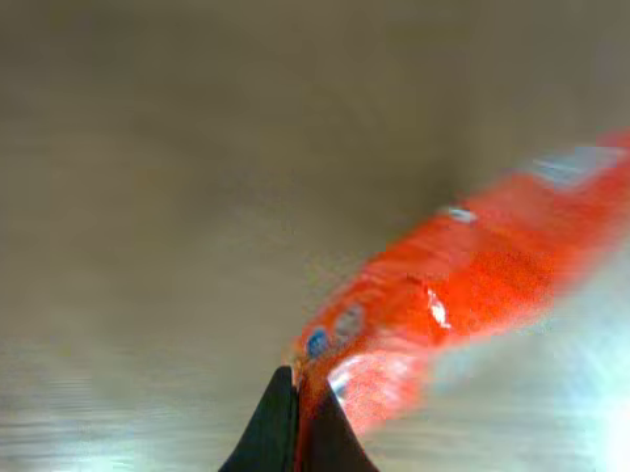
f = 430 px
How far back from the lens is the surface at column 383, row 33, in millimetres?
Approximately 236 millimeters.
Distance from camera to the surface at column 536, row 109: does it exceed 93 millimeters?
Yes.
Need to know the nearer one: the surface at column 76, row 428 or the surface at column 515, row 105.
The surface at column 515, row 105.
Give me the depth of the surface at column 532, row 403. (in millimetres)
Approximately 236 millimeters.
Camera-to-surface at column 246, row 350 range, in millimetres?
Approximately 257 millimeters.
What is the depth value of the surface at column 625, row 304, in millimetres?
Approximately 226 millimeters.
